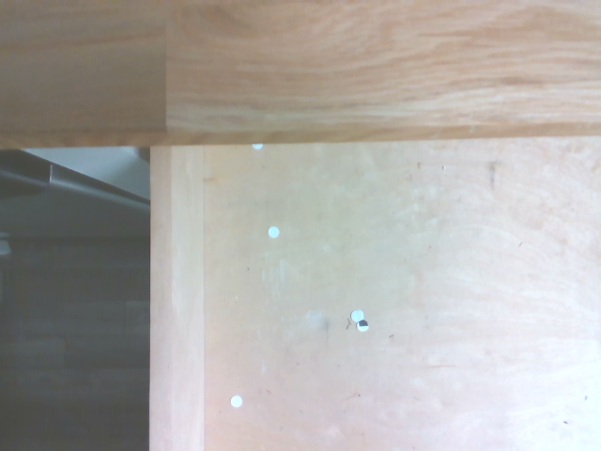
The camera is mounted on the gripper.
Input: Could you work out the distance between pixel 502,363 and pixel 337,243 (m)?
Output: 0.142 m
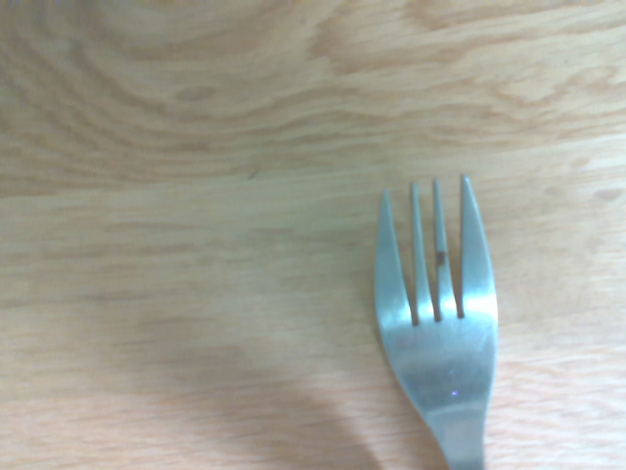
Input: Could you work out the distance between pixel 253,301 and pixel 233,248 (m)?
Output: 0.014 m
